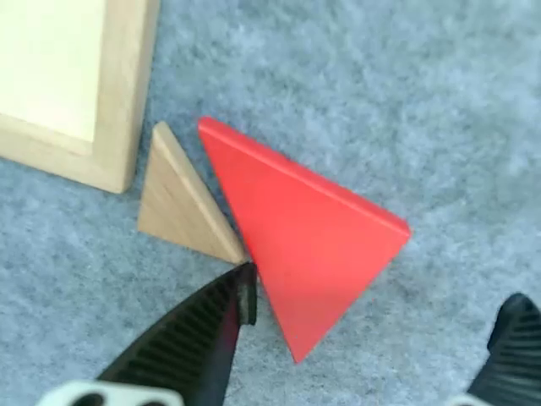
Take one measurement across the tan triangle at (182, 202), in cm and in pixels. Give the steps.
True size ≈ 2.5 cm
Endpoints: (140, 230), (206, 188)
Apparent size = √((206 - 140)² + (230 - 188)²) = 78 px
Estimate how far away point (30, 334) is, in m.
0.158
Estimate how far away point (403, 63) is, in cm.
9.7
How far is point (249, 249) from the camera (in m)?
0.116
